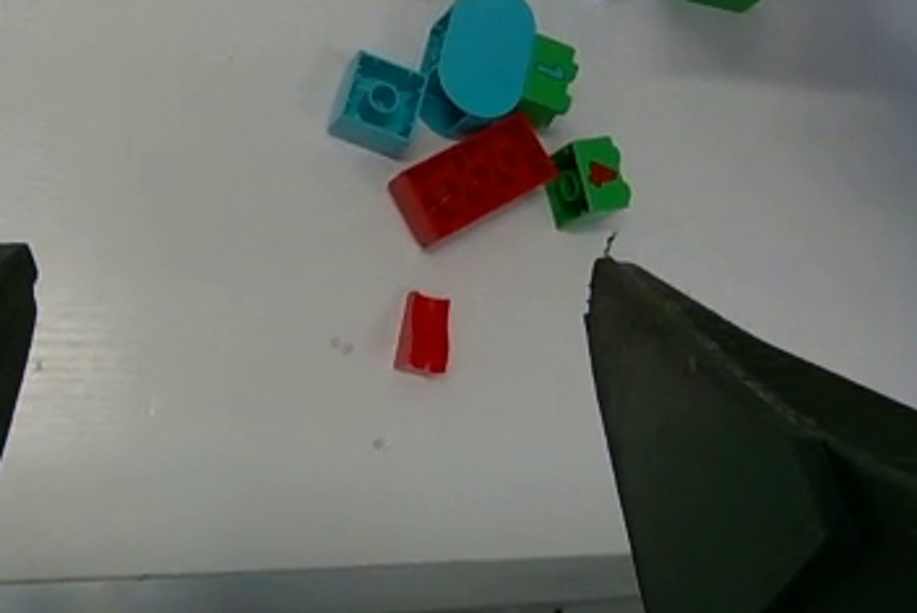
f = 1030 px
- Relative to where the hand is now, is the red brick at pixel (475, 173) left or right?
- right
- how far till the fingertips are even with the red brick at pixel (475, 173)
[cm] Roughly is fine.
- 18 cm
